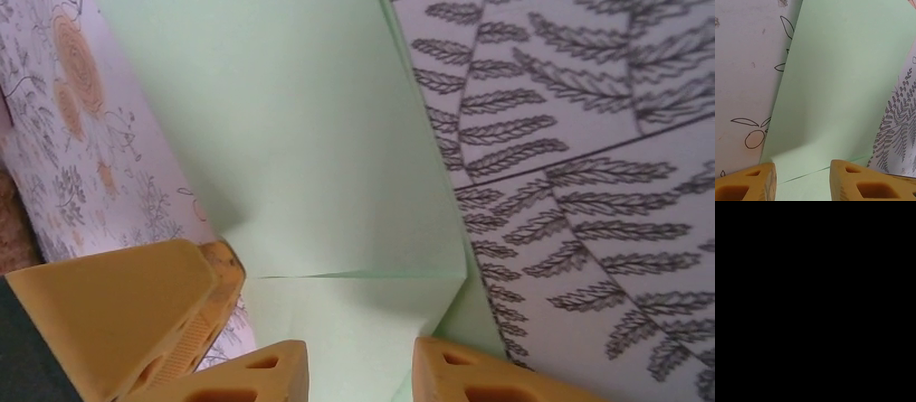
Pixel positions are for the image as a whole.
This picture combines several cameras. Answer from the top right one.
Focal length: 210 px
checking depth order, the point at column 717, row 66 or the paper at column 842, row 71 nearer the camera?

The point at column 717, row 66 is closest.

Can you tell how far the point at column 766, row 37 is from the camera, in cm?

About 7.1 cm from the camera.

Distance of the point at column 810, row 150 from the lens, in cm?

Roughly 10.9 cm.

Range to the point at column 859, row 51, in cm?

Roughly 11.1 cm from the viewpoint.

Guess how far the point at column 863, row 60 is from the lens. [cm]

11.6 cm or so.

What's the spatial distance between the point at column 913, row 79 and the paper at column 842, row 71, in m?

They're about 0.093 m apart.

